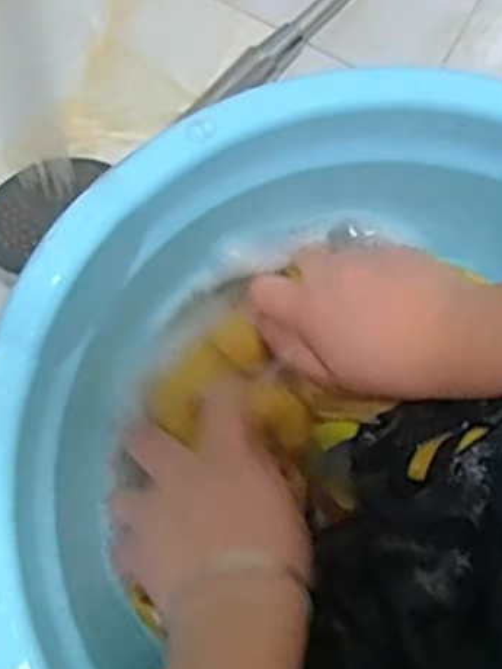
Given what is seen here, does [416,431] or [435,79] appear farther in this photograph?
[416,431]

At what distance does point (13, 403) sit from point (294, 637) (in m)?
0.156

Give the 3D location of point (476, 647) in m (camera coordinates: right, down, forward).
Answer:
(0.108, 0.151, 0.435)

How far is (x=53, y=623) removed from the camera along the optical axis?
37.3 centimetres

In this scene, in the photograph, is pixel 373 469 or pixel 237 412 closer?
pixel 237 412

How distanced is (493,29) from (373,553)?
375 millimetres

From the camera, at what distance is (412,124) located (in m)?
0.438

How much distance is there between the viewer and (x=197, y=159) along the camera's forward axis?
414mm

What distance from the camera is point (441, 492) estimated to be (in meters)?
0.497

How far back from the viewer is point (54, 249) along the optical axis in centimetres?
38.4

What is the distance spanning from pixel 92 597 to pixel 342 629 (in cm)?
13.1

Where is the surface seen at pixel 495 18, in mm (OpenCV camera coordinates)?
(172, -224, 622)

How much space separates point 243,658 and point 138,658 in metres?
0.097

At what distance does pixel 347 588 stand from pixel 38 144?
13.32 inches

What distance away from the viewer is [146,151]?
0.406 m

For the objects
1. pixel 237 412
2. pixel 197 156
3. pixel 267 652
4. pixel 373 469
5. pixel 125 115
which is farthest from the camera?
pixel 125 115

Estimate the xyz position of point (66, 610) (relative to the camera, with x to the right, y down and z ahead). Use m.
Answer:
(-0.080, 0.119, 0.382)

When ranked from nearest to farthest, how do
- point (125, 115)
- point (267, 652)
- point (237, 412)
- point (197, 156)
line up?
point (267, 652) < point (197, 156) < point (237, 412) < point (125, 115)

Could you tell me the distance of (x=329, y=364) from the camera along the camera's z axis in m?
0.478

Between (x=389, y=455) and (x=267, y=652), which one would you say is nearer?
(x=267, y=652)

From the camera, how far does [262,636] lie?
376 mm

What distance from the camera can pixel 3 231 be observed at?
0.513 m
